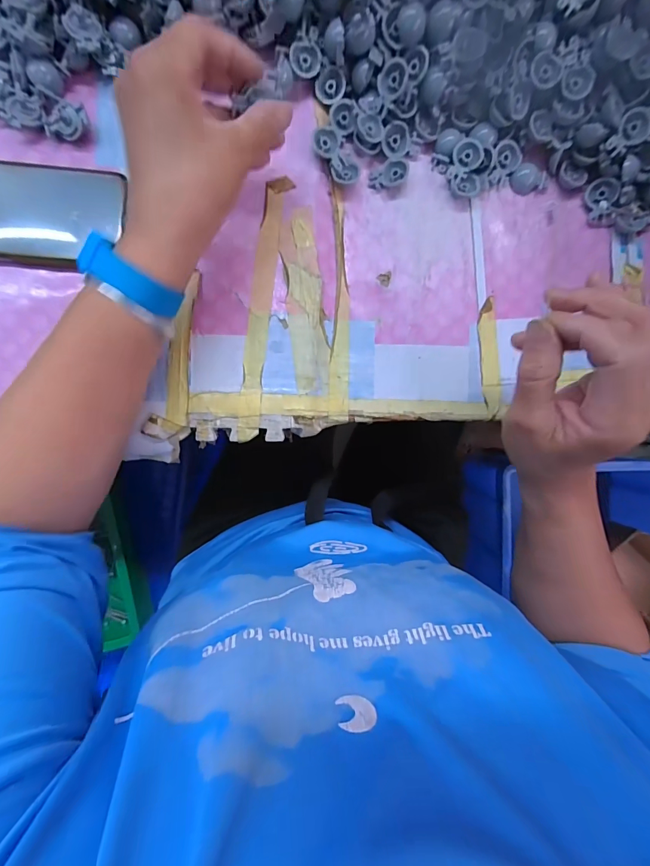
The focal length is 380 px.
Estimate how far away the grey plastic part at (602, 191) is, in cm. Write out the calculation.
Endpoints: (584, 194), (619, 194)
True size ~ 3.1 cm
Size in pixels = 619 - 584 = 35 px
Distance from the camera = focal length * true size / size in pixels = 380 * 3.1 / 35 = 33.7 cm
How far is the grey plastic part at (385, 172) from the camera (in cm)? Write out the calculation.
Endpoints: (369, 175), (407, 175)
True size ~ 3.3 cm
Size in pixels = 407 - 369 = 38 px
Distance from the camera = focal length * true size / size in pixels = 380 * 3.3 / 38 = 33.0 cm
